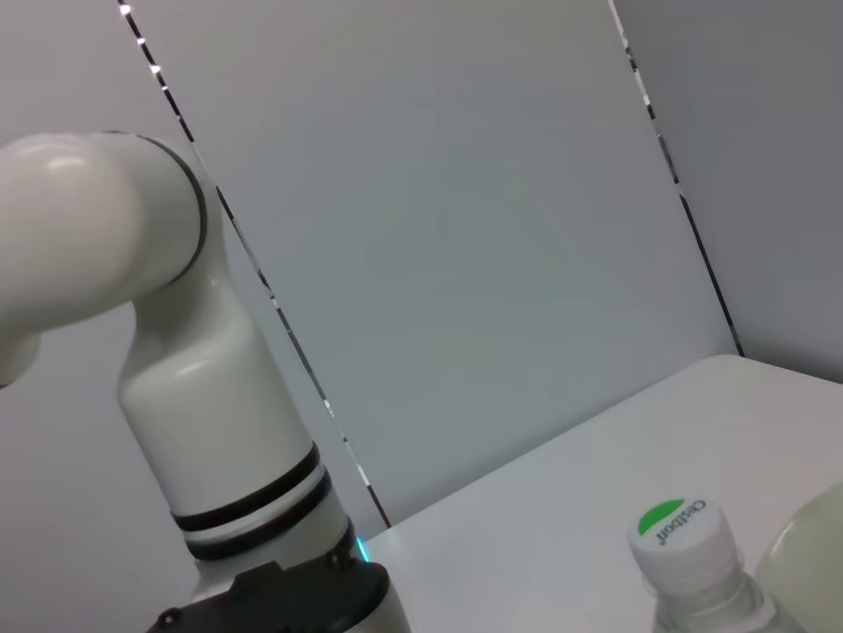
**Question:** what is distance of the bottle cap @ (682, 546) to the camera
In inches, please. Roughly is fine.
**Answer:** 10

